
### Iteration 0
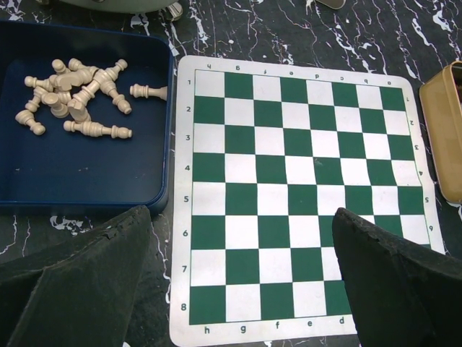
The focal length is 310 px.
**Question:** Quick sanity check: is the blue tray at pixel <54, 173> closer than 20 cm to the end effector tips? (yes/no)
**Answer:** No


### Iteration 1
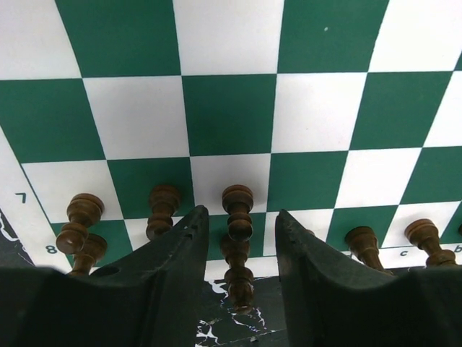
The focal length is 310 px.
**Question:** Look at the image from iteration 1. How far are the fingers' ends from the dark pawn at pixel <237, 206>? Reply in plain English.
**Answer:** The gap is 0.4 cm.

